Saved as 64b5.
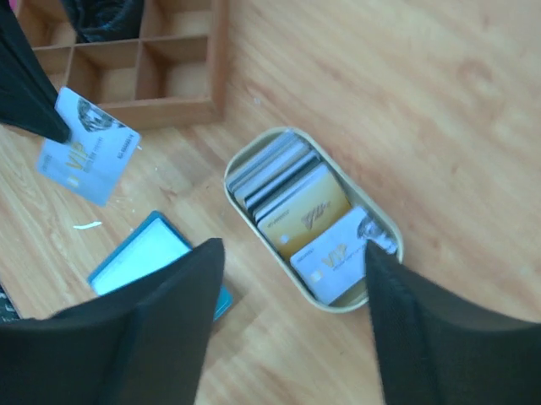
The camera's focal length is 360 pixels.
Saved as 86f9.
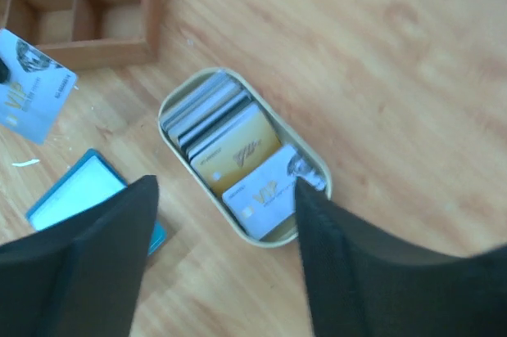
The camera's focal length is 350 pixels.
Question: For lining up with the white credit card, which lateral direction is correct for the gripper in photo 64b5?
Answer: left

